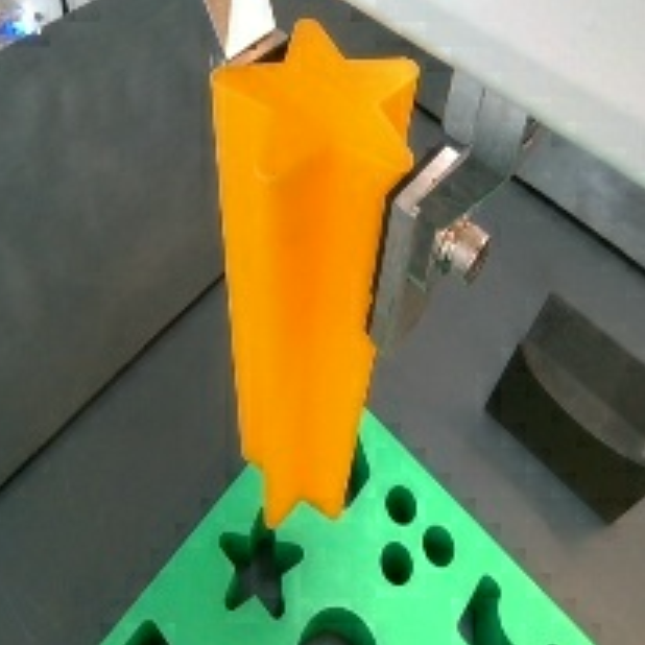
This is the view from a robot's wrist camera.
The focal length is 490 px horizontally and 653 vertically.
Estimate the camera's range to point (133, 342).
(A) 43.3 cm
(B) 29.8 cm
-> A
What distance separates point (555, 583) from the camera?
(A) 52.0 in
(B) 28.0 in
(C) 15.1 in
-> C
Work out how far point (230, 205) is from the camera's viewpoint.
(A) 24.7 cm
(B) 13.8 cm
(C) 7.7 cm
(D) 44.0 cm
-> B
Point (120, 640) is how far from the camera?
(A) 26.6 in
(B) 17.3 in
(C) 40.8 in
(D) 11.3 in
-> D
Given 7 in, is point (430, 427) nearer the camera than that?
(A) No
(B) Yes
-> A
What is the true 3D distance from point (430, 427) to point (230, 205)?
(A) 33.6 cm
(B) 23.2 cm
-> A
